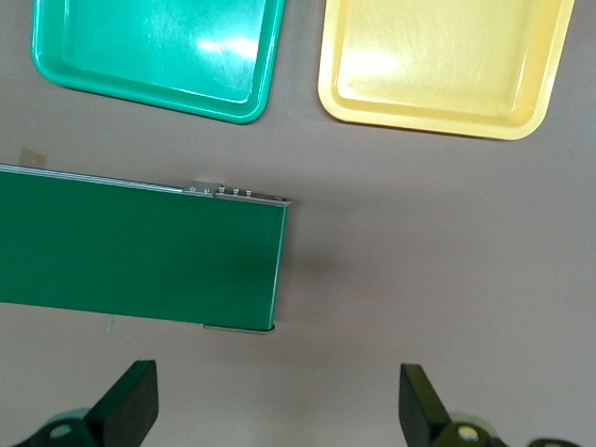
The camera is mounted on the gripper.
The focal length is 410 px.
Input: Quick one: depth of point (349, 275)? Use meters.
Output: approx. 0.540 m
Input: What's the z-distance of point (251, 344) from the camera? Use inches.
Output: approx. 22.2 in
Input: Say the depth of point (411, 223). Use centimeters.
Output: approx. 52.2 cm
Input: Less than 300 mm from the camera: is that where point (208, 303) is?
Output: no
